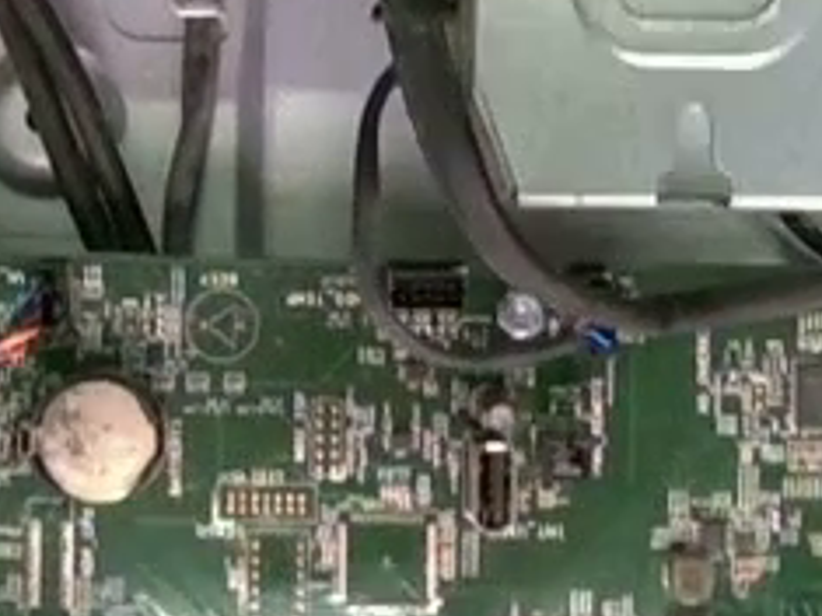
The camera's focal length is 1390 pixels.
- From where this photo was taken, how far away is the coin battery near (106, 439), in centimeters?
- 22.9 cm
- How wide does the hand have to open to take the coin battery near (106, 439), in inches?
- 0.8 in
